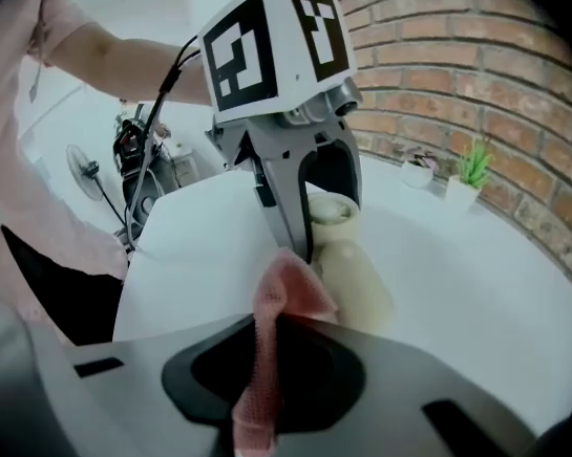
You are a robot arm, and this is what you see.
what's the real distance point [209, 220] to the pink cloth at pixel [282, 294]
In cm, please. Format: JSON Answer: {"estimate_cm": 19.3}
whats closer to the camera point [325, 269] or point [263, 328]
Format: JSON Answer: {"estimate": "point [263, 328]"}
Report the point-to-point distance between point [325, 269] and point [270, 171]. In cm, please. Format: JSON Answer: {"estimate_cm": 8.2}
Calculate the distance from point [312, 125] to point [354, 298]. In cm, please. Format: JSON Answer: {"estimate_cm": 13.2}
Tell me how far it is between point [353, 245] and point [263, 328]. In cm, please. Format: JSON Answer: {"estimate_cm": 8.9}
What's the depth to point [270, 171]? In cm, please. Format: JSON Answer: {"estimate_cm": 9.6}
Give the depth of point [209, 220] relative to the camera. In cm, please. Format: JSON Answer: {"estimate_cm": 24.0}
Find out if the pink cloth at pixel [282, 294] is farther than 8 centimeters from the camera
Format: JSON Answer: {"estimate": true}
